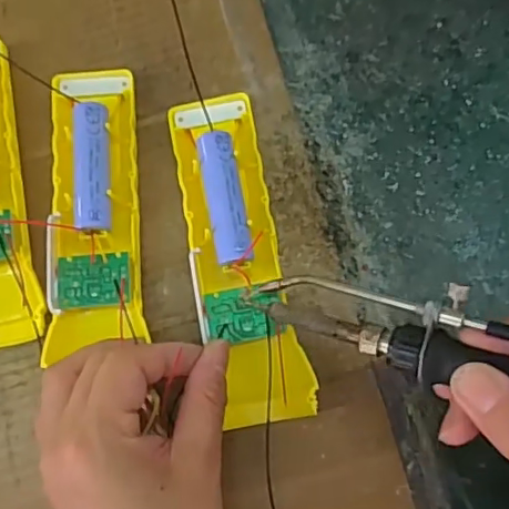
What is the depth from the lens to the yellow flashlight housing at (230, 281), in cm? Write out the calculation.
Edges: (196, 100), (275, 422)
True size across the view ≈ 15.6 cm
Size in pixels = √((275 - 196)² + (422 - 100)²) = 332 px
Focal length ≈ 620 px
Depth = focal length × true size / size in pixels = 620 × 15.6 / 332 = 29.1 cm
